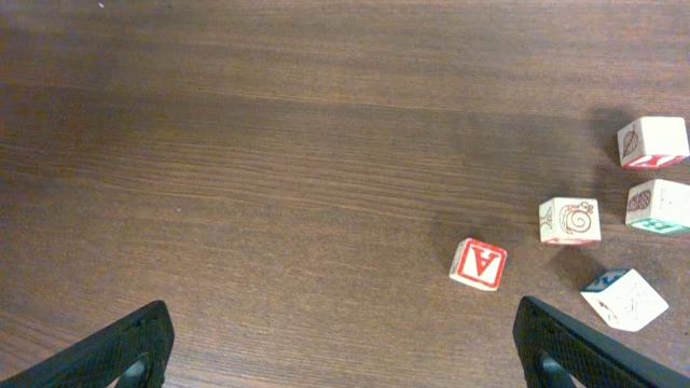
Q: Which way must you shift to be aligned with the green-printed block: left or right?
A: Right.
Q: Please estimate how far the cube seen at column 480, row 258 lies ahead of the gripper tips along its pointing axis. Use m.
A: 0.140 m.
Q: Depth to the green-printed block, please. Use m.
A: 0.265 m.
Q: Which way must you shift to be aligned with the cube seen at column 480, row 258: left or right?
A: Right.
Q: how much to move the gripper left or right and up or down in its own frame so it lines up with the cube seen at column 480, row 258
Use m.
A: 0.100 m right, then 0.082 m down.
